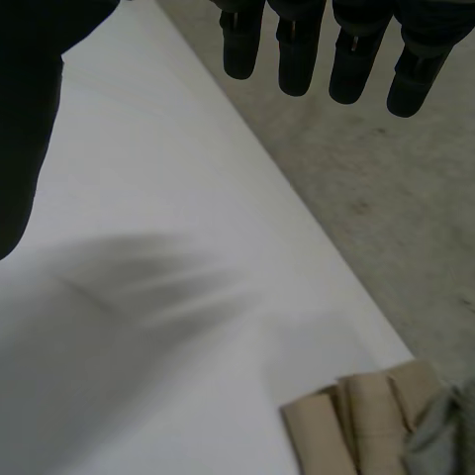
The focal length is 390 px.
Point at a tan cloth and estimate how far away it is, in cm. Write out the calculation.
Position in the image: (311, 418)
Edge pixels: (294, 447), (341, 432)
Apparent span = √((341 - 294)² + (447 - 432)²) = 49 px
Physical span ≈ 3.2 cm
Depth = focal length · physical span / apparent span = 390 · 3.2 / 49 = 25.5 cm
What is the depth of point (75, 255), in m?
0.22
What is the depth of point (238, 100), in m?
0.73
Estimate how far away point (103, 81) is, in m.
0.38
